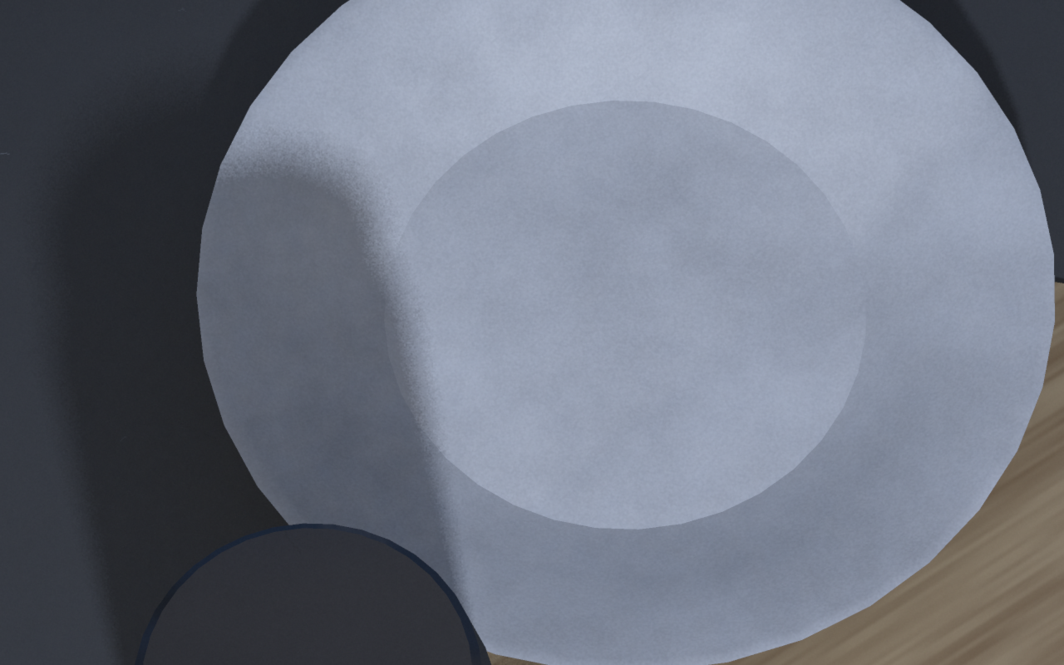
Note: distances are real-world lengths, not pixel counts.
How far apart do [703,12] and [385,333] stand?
116mm

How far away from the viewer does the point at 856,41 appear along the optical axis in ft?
3.481

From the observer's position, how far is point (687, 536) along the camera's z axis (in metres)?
1.014

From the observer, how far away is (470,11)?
3.503 ft

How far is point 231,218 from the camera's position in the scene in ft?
3.401

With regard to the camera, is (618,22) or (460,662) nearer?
(460,662)

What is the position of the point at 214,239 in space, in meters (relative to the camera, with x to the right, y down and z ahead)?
(-0.077, -0.022, 1.032)

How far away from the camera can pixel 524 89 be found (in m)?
1.068

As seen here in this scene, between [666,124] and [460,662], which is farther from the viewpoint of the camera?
[666,124]

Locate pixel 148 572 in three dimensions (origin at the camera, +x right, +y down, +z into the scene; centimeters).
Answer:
(-9.1, 5.7, 101.9)

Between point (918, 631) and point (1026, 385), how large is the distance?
6.4 cm

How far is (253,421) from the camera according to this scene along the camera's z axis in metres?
1.012

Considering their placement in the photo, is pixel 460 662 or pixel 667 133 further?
pixel 667 133

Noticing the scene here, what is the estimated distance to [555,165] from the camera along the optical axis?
106.1 centimetres

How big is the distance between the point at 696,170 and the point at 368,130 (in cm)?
8.2

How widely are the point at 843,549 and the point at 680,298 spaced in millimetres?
82

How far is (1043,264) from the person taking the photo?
1.026m
